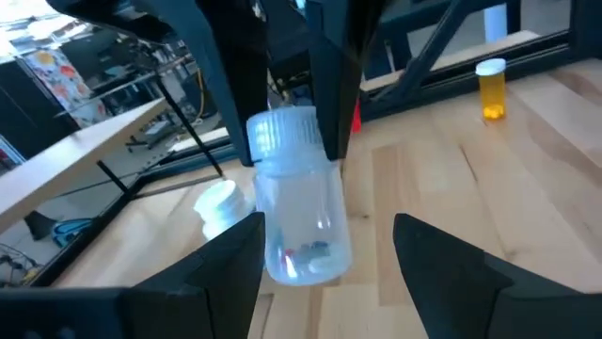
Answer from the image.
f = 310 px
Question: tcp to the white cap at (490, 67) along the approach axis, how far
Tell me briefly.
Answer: Roughly 23.5cm ahead of the tips.

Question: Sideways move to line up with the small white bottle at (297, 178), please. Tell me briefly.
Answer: 1.2cm left, roughly.

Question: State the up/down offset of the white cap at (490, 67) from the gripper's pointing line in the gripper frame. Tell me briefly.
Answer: Estimate: 5.1cm up.

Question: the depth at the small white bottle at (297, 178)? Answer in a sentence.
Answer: The small white bottle at (297, 178) sits about 10.5cm away.

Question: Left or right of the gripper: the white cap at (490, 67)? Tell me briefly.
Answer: Right for the white cap at (490, 67).

